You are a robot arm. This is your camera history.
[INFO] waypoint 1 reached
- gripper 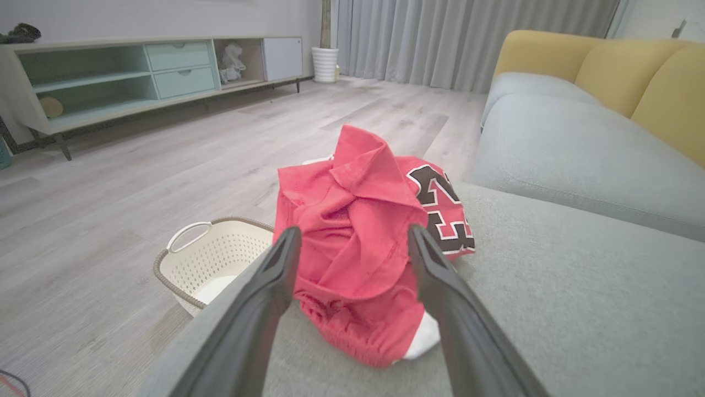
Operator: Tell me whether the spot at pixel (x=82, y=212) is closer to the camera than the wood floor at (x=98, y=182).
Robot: Yep.
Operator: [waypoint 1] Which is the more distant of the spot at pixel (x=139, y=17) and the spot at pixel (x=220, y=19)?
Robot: spot at pixel (x=220, y=19)
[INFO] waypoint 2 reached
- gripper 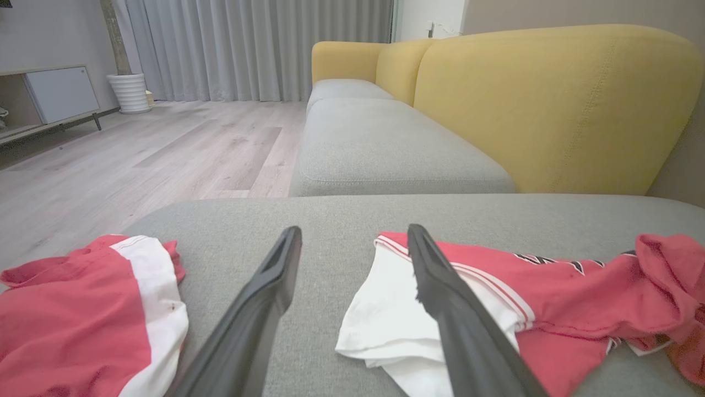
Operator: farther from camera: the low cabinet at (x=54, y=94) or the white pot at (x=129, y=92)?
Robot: white pot
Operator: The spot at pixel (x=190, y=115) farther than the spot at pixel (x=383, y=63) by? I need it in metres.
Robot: 0.36
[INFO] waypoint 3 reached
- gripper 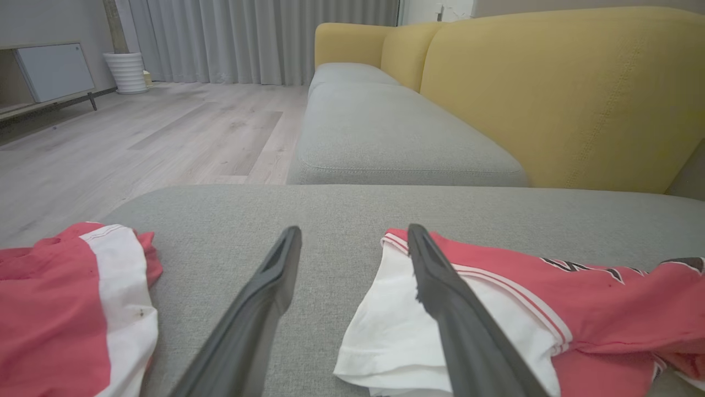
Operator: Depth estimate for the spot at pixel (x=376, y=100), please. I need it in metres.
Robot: 1.00
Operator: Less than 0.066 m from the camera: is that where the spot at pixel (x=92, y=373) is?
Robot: Nope.
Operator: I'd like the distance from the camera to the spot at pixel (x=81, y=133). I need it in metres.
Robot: 1.63
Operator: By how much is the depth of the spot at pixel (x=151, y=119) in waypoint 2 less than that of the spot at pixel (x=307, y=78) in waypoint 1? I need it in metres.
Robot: 0.79
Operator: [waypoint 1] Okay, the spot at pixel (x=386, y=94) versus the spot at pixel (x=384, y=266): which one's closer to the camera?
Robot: spot at pixel (x=384, y=266)
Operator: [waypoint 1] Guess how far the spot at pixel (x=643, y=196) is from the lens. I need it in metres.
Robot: 0.49
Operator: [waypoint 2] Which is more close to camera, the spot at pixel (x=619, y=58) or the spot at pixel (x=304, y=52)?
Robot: spot at pixel (x=619, y=58)
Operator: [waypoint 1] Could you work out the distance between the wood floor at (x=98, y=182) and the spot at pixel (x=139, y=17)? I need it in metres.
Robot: 1.24
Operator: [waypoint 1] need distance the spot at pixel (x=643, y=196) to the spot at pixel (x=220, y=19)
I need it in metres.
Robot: 2.75
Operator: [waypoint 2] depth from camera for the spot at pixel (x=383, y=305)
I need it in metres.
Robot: 0.23
